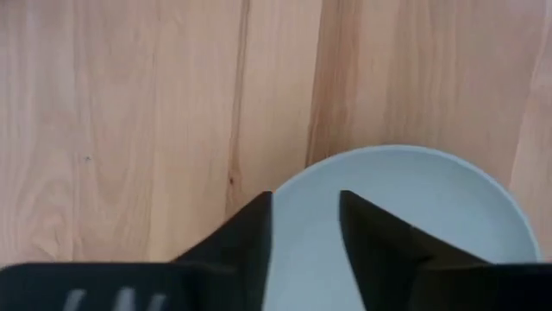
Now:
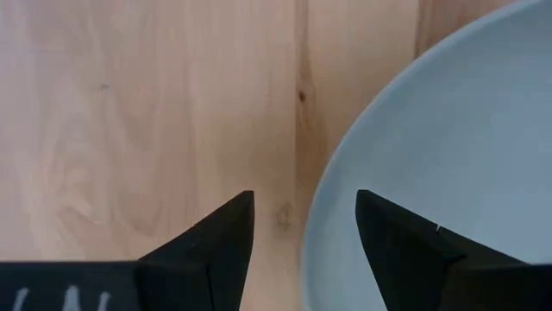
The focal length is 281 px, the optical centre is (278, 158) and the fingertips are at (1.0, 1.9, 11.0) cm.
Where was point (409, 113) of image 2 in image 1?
[298, 201]
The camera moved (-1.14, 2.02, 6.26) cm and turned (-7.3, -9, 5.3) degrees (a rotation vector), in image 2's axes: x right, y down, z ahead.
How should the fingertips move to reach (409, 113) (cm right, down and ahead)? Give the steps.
In image 1: (298, 201)
Lens distortion: small
With the camera's turn undone = (298, 201) rotated by (7.3, 9, -5.3) degrees = (345, 161)
Parallax in x = 345 - 409 = -64 px
Pixels from centre = 345 - 278 = 67 px
Depth = (focal length * move right - pixels from centre * move ahead) / parallax = (281 * (-1.14) - 67 * 6.26) / (-64) = (-320.34 - 419.42) / (-64) = -739.76 / (-64) = 11.6 cm
Right of the camera = (x - centre x) * depth / focal length = (409 - 278) * 11.6 / 281 = 5.4 cm
Down from the camera = (y - centre y) * depth / focal length = (113 - 158) * 11.6 / 281 = -1.9 cm
From the fingertips = (right, down, depth) - fingertips = (5.4, -1.9, 11.6) - (1.0, 1.9, 11.0) = (4.4, -3.8, 0.6) cm
If I closed now, would that point be between the fingertips? no
